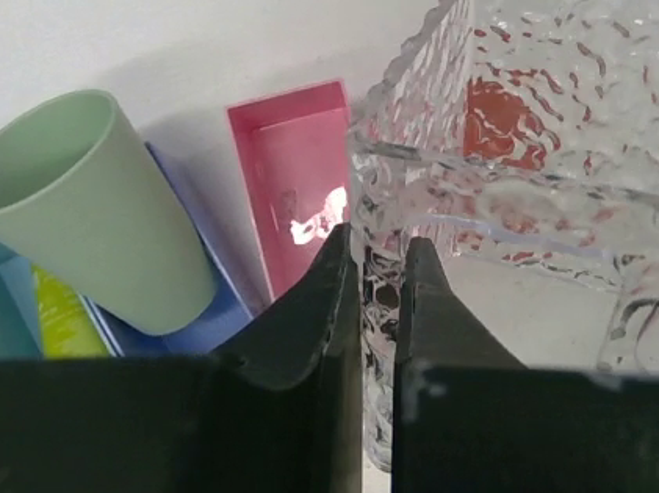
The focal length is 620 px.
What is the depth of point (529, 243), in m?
0.104
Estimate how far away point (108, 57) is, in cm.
43.5
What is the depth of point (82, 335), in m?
0.353
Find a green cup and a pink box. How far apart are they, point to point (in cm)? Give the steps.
Green cup: at (66, 185), depth ≈ 26.8 cm
Pink box: at (290, 136), depth ≈ 43.3 cm
Difference in the image plane ≈ 7.4 cm
Depth difference = 43.3 - 26.8 = 16.5 cm
Straight-line distance = √(difference in the image plane² + depth difference²) = √(7.4² + 16.5²) = 18.1 cm
